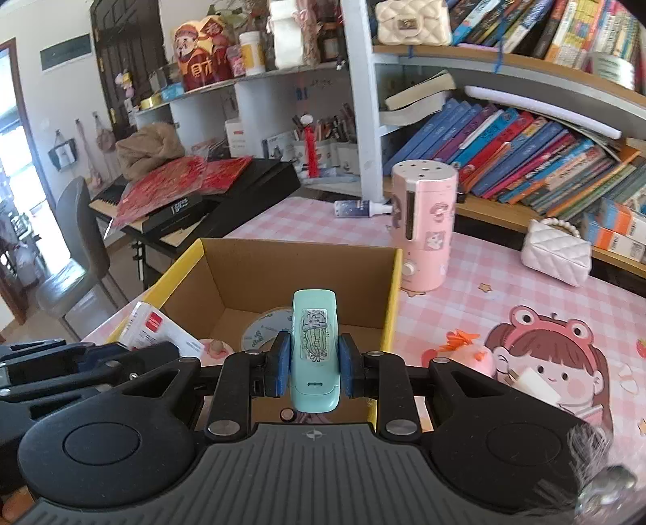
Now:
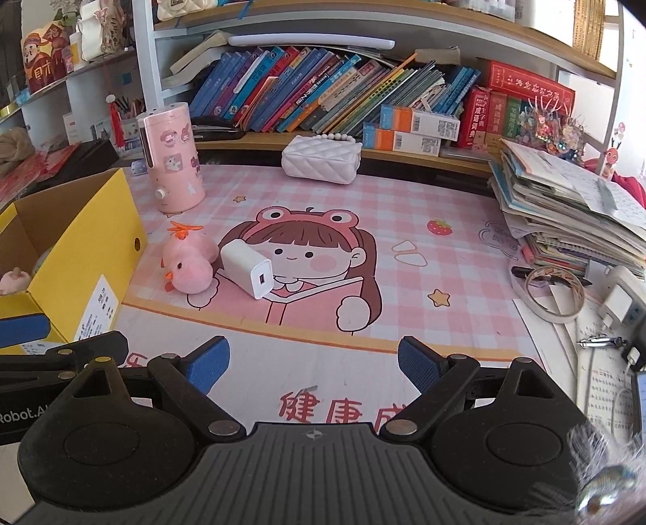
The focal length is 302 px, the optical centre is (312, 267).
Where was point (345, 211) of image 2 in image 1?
[581, 322]
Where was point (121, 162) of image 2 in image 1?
[306, 191]
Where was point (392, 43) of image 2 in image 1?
[618, 133]
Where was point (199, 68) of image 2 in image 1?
[429, 111]
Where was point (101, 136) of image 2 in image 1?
[274, 154]
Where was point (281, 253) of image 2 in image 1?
[543, 372]
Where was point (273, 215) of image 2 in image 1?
[524, 318]
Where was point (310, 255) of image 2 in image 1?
[565, 376]
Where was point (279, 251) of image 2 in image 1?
[541, 369]
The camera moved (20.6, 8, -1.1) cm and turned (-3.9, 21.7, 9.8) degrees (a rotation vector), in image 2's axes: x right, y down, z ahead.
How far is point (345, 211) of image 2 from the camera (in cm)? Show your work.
In image 1: (581, 322)
Lens distortion: too large to triangulate
Estimated depth ≈ 43.1 cm
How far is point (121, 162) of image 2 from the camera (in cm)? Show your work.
In image 1: (306, 191)
Lens distortion: too large to triangulate
Estimated depth ≈ 67.1 cm
